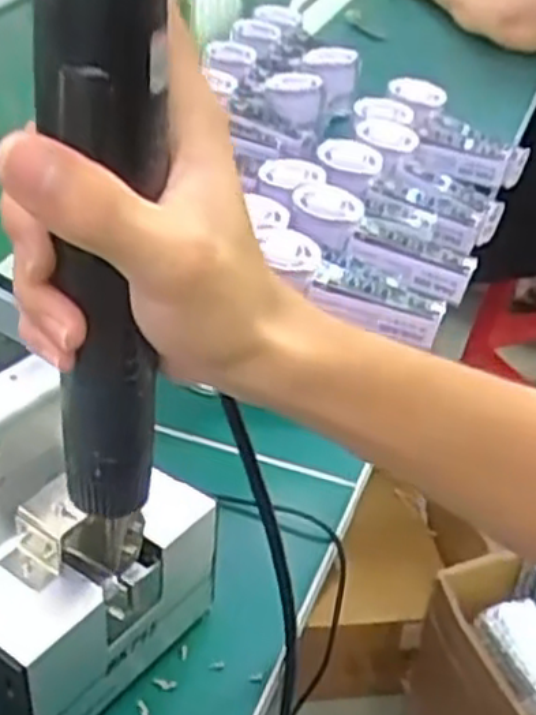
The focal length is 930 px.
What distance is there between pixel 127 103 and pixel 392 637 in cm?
109.1

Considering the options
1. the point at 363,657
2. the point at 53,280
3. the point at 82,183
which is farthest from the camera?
the point at 363,657

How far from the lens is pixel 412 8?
1441 mm

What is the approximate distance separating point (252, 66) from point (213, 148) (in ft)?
2.60

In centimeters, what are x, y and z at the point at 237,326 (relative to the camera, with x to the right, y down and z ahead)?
(-1.0, -0.9, 29.4)

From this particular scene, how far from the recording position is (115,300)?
30.0 centimetres

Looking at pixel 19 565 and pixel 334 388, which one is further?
pixel 19 565

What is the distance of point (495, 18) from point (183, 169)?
44.21 inches

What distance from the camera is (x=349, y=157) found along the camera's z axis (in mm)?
809

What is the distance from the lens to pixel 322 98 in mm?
1009

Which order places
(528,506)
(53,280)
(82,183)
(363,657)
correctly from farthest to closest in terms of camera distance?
(363,657) > (528,506) > (53,280) > (82,183)

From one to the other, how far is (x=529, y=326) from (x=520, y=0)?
33.73 inches

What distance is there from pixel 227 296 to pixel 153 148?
0.158 feet

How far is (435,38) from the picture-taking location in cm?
141.6

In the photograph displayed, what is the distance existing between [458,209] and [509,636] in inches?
15.92

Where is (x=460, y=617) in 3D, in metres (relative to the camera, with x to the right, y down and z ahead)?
(0.195, 0.265, 0.938)

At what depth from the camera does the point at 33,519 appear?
375 mm

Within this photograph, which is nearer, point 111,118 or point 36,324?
point 111,118

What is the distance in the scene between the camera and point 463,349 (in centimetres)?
196.3

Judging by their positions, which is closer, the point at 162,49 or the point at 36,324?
the point at 162,49

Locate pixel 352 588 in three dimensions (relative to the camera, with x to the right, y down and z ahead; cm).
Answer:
(10.9, 29.9, 118.3)

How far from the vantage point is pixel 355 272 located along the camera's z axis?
2.255 ft

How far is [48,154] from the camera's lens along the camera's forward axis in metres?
0.25
